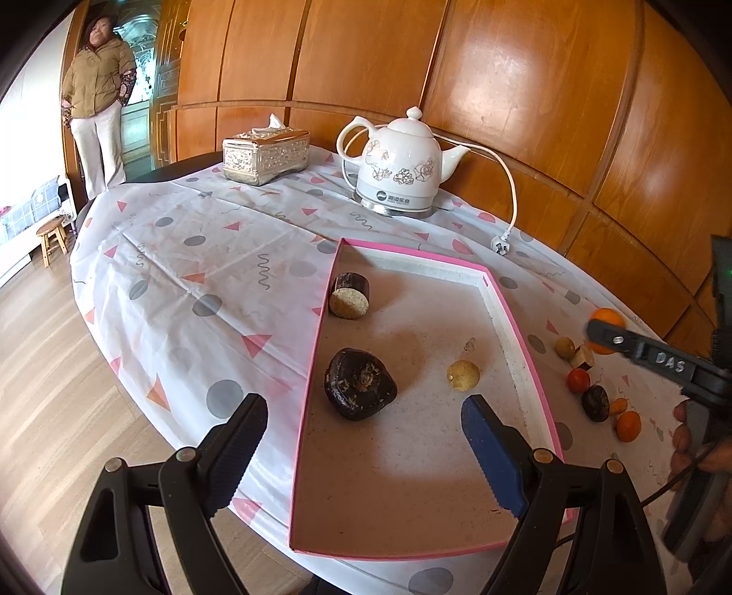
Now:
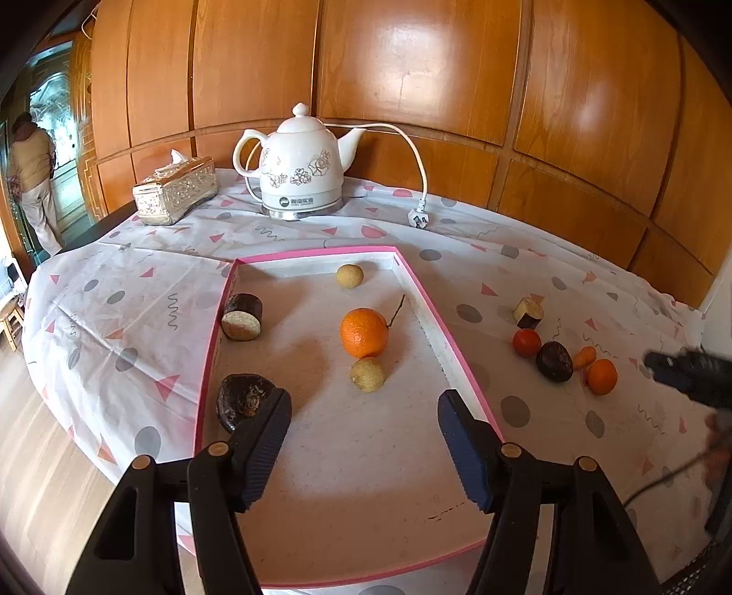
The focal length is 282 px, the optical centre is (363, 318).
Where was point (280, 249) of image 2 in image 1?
[377, 240]
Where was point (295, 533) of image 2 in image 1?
[380, 509]
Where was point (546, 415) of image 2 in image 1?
[583, 445]
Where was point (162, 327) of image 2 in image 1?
[251, 283]
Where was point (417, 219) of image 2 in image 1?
[500, 246]
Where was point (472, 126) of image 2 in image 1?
[562, 172]
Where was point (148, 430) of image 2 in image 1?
[228, 383]
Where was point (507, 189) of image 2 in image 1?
[579, 238]
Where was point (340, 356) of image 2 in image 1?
[435, 353]
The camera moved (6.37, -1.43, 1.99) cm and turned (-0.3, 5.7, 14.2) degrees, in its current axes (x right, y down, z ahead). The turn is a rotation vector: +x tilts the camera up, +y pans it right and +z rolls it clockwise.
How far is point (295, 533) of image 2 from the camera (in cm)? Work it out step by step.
In image 1: (380, 509)
Lens distortion: too large to triangulate
Estimated depth ~ 12.4 cm
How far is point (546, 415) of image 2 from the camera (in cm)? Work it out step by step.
In image 1: (583, 445)
Lens distortion: too large to triangulate
Estimated depth ~ 19.6 cm
